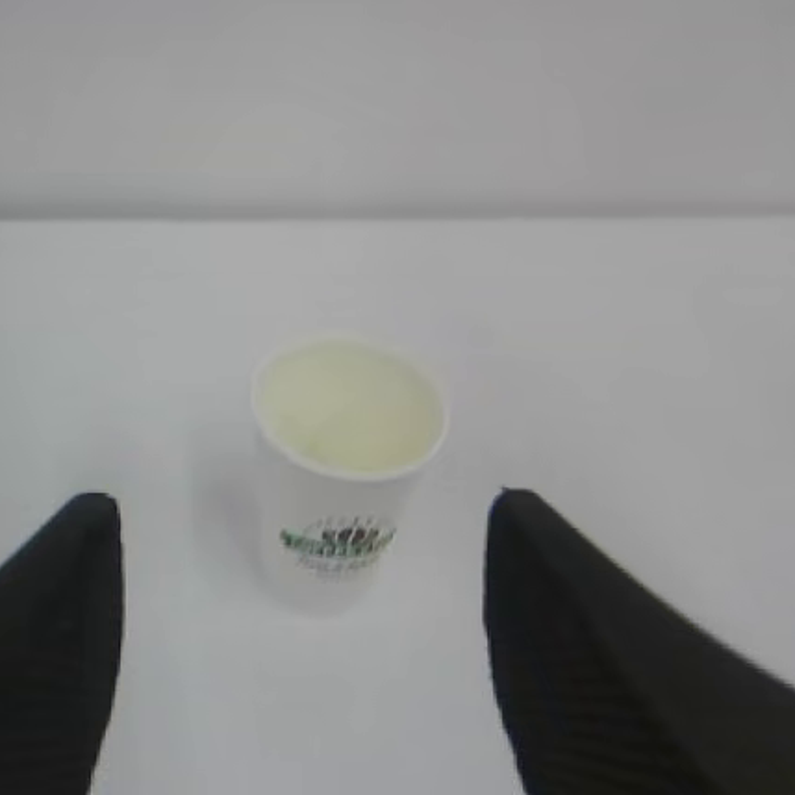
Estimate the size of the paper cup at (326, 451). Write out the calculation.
Physical size ≈ 12.5 cm
Edges: (266, 573), (379, 347)
Apparent size = √((379 − 266)² + (573 − 347)²) = 253 px
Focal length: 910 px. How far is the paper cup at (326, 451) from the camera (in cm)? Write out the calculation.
Depth = focal length × physical size / apparent size = 910 × 12.5 / 253 = 45.0 cm
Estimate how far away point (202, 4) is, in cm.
60.2
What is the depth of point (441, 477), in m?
0.532
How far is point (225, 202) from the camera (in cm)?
72.1
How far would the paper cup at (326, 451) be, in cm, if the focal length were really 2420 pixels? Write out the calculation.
Depth = focal length × physical size / apparent size = 2420 × 12.5 / 253 = 119.6 cm
